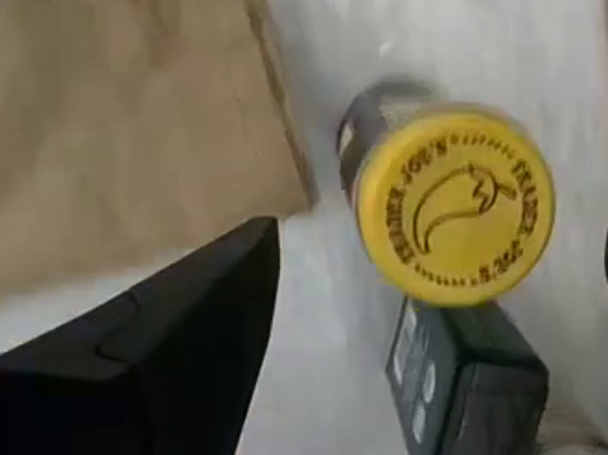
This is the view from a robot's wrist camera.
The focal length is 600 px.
Question: I'm teleoperating. How do I nudge the gripper in its own frame to get to the dark tin at pixel 468,382?
Answer: 0.5 in to the right, 3.2 in down and 2.2 in forward

Question: Find the distance between the yellow lid at pixel 457,207 and the camera.
Answer: Roughly 6.1 in

